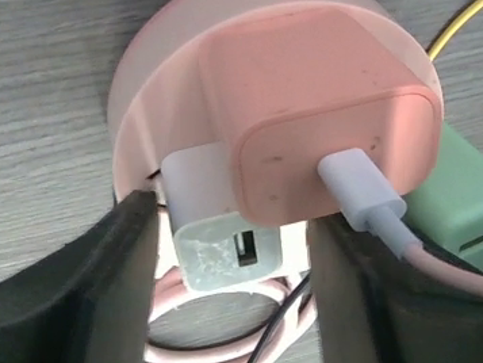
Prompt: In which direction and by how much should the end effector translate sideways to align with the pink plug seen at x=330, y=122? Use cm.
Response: 1.9 centimetres right

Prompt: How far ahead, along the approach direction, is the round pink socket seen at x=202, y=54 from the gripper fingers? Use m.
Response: around 0.013 metres

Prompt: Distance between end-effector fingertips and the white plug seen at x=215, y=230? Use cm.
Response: around 2.8 centimetres

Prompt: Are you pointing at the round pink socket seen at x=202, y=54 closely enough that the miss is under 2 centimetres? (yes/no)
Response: no

